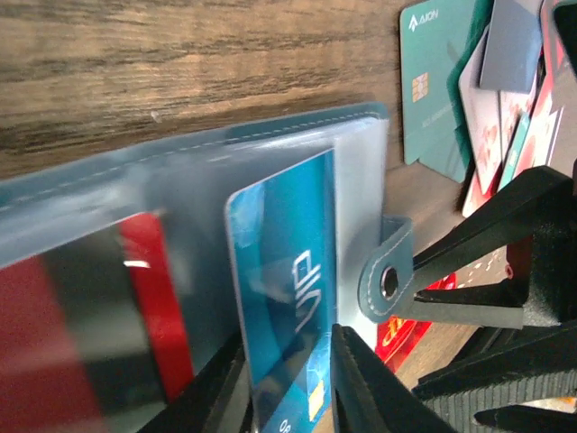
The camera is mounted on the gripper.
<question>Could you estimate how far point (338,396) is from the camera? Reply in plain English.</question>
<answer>Point (338,396) sits 3.3in from the camera.</answer>
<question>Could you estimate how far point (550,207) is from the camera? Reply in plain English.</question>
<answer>Point (550,207) sits 4.8in from the camera.</answer>
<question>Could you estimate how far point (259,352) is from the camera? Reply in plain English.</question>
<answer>Point (259,352) sits 3.2in from the camera.</answer>
